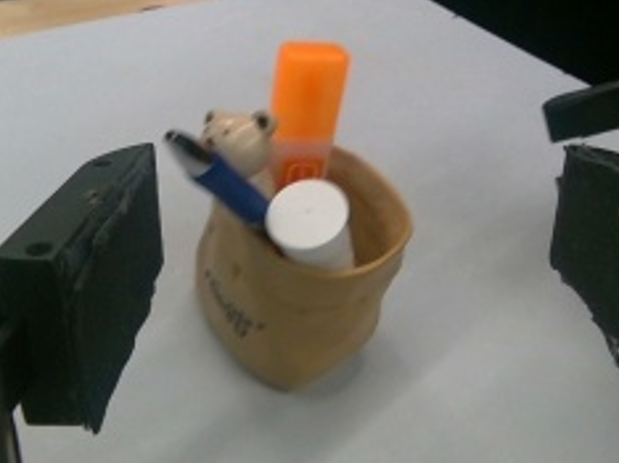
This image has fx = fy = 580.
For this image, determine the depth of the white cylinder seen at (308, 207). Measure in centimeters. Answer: Seen from the camera, the white cylinder seen at (308, 207) lies at a depth of 18.9 cm.
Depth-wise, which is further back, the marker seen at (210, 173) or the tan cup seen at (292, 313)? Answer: Of the two, the marker seen at (210, 173) and the tan cup seen at (292, 313), the farther is the tan cup.
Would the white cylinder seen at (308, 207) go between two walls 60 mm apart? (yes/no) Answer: Yes.
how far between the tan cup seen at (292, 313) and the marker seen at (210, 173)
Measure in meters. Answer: The distance from the tan cup seen at (292, 313) to the marker seen at (210, 173) is 0.068 m.
